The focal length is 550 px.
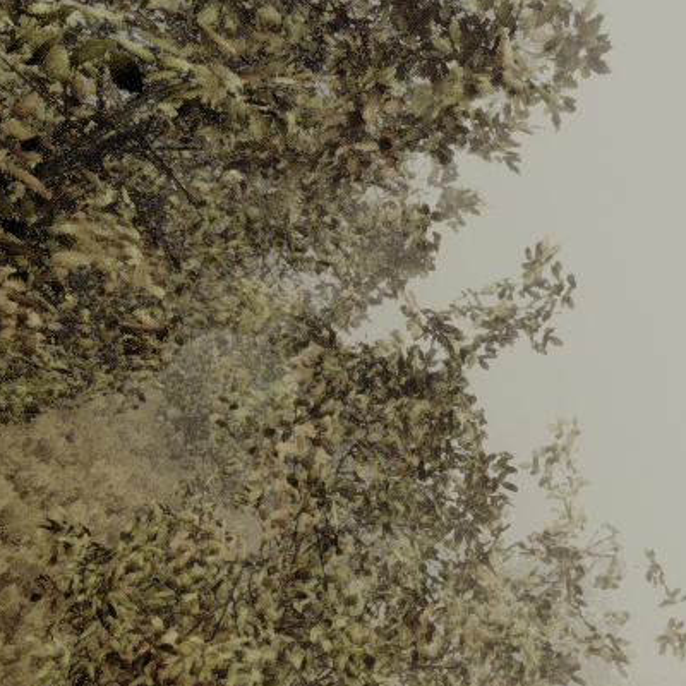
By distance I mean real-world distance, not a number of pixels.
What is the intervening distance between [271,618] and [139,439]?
6.43 meters

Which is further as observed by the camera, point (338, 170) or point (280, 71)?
point (338, 170)

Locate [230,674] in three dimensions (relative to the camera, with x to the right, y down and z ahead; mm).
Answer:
(-671, 2008, 3168)

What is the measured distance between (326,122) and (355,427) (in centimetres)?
228

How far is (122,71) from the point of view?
160 cm

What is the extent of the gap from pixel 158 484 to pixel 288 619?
525 centimetres

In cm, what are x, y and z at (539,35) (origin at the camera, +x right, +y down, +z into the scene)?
(107, -163, 307)

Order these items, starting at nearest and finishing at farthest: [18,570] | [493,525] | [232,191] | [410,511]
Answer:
[232,191], [410,511], [493,525], [18,570]

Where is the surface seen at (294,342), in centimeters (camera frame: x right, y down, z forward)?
(-39, 2, 461)

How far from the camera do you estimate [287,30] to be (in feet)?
9.68

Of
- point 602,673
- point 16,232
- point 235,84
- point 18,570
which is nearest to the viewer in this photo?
point 235,84

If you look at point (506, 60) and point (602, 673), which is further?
point (602, 673)

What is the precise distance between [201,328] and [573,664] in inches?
203

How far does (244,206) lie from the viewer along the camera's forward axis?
14.2 feet

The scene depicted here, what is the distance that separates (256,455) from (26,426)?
4.92 m

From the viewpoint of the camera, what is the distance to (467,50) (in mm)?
3076

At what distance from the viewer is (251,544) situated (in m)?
11.2

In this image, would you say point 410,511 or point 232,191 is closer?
point 232,191

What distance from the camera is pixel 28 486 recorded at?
7.38 m

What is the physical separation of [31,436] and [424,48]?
6892mm

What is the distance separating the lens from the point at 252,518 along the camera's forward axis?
457 inches

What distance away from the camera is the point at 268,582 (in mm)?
3004

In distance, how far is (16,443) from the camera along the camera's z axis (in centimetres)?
741
